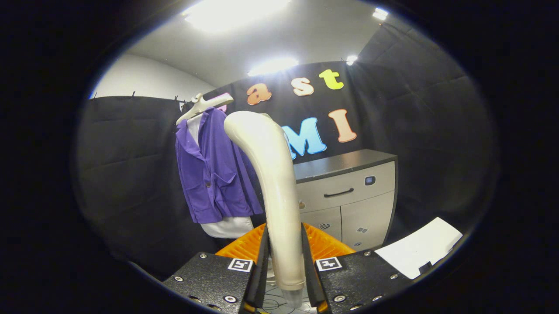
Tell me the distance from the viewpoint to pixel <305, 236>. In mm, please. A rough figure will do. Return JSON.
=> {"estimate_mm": 104}
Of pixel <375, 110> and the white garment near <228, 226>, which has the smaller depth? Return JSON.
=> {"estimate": "white garment near <228, 226>"}
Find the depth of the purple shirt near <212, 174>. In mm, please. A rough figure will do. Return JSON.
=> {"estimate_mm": 547}
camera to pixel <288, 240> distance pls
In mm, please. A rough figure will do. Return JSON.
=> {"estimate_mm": 101}
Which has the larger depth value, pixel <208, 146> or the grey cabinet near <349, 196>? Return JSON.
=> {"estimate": "pixel <208, 146>"}
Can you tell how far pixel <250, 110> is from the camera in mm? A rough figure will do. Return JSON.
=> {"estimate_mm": 1162}
